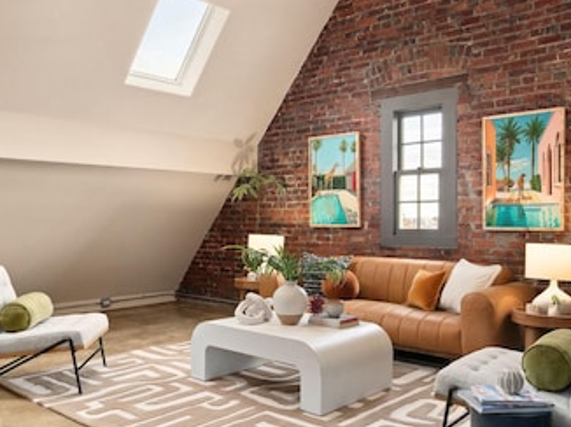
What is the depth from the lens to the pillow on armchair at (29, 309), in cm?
444.9
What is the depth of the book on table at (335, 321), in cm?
466.4
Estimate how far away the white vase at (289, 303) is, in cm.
460.5
